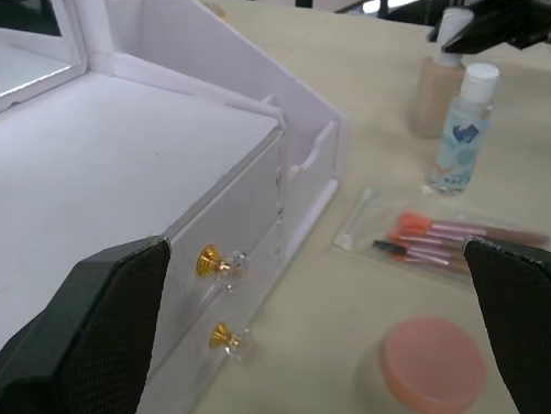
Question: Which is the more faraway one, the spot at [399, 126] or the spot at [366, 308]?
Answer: The spot at [399, 126].

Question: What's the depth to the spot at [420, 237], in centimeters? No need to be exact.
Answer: Approximately 31 centimetres.

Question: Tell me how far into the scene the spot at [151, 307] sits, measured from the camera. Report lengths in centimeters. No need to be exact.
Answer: Approximately 9 centimetres.

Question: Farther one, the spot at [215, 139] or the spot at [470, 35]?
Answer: The spot at [470, 35].

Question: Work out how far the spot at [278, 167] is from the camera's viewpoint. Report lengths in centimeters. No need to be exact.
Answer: Approximately 23 centimetres.

